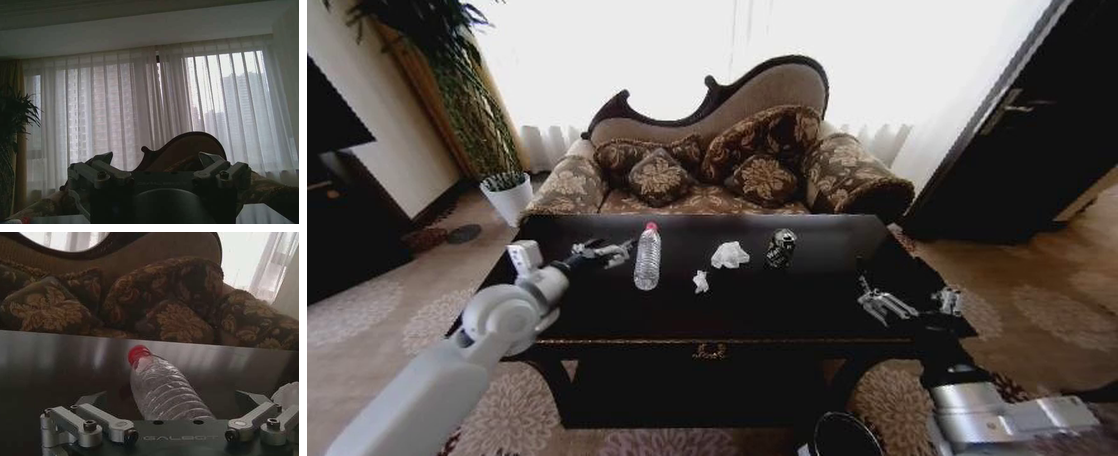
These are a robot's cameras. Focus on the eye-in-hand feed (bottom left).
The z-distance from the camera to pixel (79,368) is 0.38 metres.
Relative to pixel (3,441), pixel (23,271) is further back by 1.09 metres.
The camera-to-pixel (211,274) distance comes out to 1.60 metres.
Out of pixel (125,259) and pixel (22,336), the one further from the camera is pixel (125,259).
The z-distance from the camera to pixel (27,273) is 1.33 metres.
